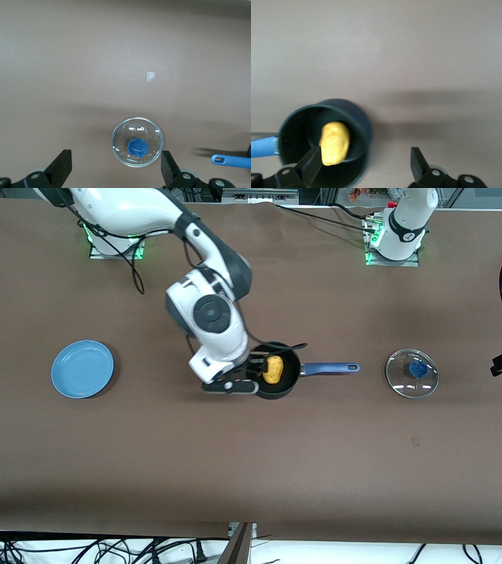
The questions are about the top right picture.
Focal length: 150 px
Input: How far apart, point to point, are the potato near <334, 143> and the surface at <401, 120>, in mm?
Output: 143 millimeters.
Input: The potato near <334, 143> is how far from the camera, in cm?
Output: 28.2 centimeters.
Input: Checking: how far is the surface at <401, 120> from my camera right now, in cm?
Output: 33.0 centimeters.
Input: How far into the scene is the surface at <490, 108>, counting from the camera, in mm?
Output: 305 millimeters.
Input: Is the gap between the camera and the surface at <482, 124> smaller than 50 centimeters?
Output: Yes.
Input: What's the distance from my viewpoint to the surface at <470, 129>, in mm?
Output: 316 millimeters.
